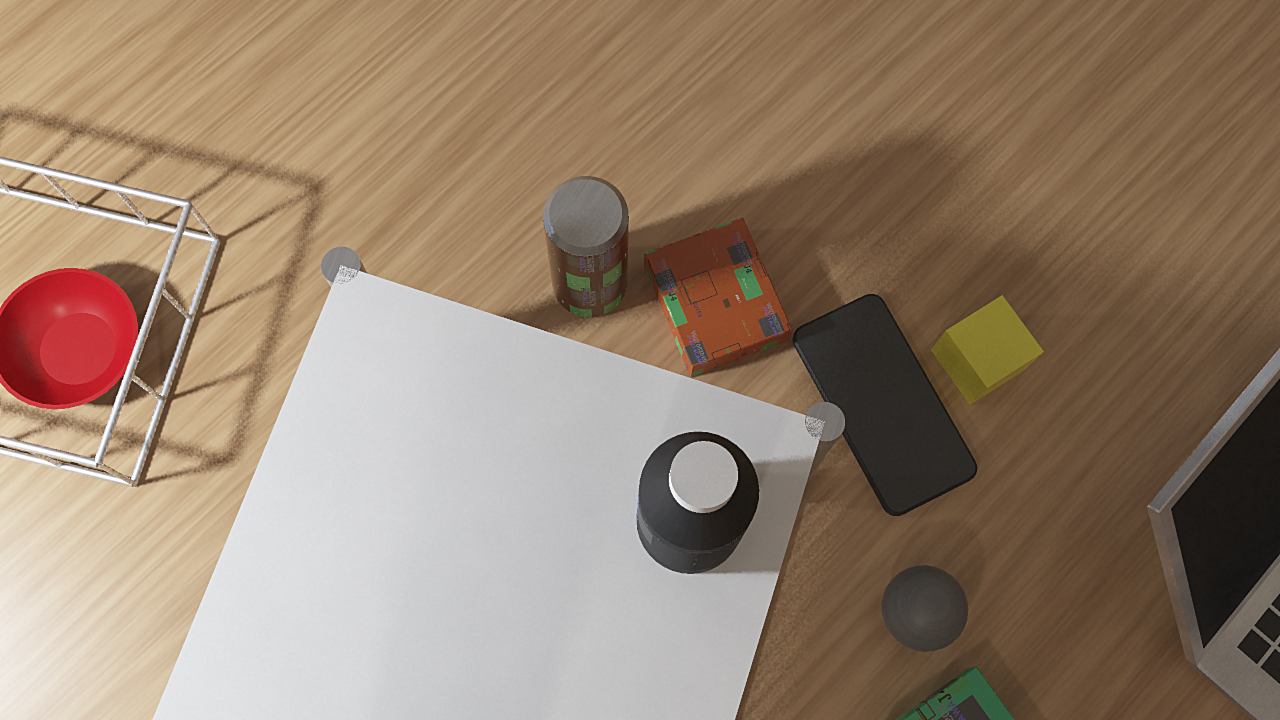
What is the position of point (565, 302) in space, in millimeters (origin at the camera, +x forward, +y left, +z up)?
(959, 51, 40)

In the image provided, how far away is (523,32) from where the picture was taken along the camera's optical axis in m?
1.038

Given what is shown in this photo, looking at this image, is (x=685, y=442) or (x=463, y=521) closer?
(x=685, y=442)

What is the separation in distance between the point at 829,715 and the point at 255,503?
15.80 inches

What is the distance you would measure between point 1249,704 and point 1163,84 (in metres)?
0.448

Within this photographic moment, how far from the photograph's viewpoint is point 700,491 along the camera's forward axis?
610mm

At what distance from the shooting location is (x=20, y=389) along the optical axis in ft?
3.063

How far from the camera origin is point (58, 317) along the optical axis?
967 millimetres

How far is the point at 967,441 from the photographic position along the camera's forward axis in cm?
95.8

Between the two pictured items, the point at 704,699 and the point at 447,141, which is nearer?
the point at 704,699

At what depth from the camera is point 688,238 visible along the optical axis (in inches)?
38.06

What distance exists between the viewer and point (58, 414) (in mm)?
953

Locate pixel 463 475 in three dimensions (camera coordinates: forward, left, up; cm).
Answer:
(74.0, 9.4, -6.1)

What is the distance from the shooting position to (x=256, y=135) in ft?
3.319

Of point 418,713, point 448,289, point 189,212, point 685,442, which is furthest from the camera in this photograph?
point 448,289

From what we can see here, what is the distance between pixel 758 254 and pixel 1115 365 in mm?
263

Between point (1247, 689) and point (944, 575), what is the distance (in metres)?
0.215
